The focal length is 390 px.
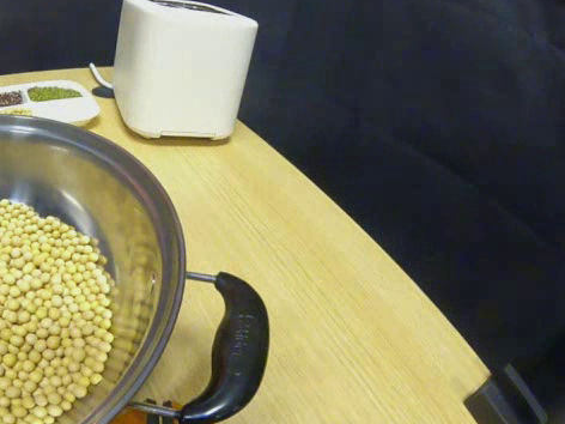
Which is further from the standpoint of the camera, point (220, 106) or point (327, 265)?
point (220, 106)

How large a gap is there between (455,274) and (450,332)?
518 mm

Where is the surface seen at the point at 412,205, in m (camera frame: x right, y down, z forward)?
(0.275, -0.019, 0.773)

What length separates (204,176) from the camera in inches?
13.80

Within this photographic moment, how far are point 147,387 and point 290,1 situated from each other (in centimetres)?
85.7

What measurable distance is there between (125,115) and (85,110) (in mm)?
58

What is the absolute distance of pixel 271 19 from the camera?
0.745 m

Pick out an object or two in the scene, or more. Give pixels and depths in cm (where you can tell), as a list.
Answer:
- wooden table [345,328]: 25.0 cm
- black handle [231,350]
- white toaster [184,68]: 33.5 cm

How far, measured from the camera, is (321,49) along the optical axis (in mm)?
775

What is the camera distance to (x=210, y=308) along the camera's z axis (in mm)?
226

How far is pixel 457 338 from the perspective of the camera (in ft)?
0.933

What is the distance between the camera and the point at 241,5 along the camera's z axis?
27.40 inches

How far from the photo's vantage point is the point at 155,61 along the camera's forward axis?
0.322 metres

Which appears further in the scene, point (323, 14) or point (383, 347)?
point (323, 14)

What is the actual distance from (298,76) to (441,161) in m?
0.369

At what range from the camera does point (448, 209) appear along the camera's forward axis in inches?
28.83

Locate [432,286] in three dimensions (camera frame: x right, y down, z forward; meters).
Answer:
(0.339, 0.170, 0.782)

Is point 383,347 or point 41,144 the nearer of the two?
point 41,144
